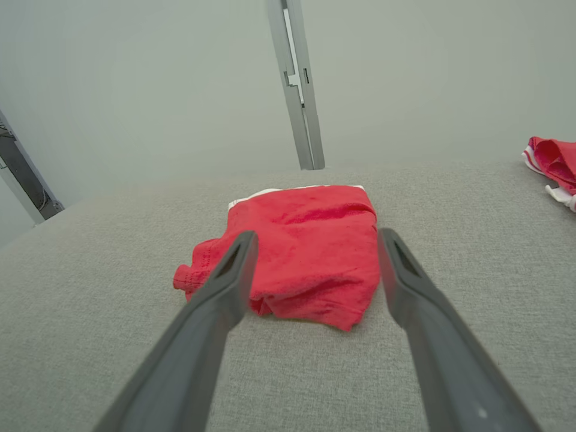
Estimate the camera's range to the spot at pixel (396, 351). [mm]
~199 mm.
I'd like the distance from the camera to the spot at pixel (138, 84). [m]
~0.863 m.
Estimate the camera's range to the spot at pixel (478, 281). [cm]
~22.8 cm.
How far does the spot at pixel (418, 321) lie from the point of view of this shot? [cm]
~7.2 cm.
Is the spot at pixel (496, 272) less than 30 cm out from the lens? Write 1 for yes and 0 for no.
1
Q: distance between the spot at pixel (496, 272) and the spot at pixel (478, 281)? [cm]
~1.9 cm.
